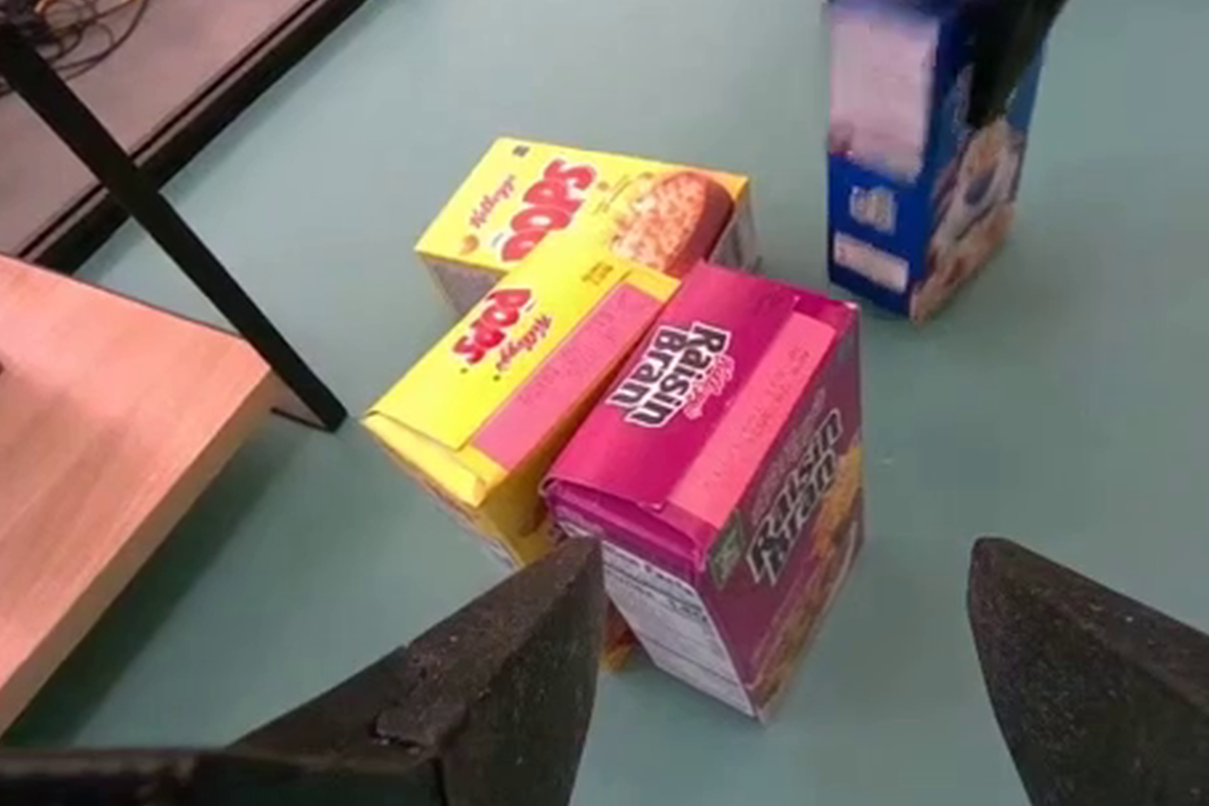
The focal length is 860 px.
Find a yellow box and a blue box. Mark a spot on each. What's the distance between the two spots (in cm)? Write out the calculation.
Yellow box: pixel (547, 200), depth ≈ 35.0 cm
Blue box: pixel (923, 173), depth ≈ 28.0 cm
Difference across the image ≈ 13.7 cm
Depth difference = 35.0 − 28.0 = 7.0 cm
Distance = √(difference across the image² + depth difference²) = √(13.7² + 7.0²) = 15.4 cm
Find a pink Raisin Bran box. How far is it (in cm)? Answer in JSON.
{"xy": [706, 473], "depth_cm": 17.5}
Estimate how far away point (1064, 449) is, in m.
0.302
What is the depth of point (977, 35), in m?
0.254
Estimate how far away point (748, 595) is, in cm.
20.1
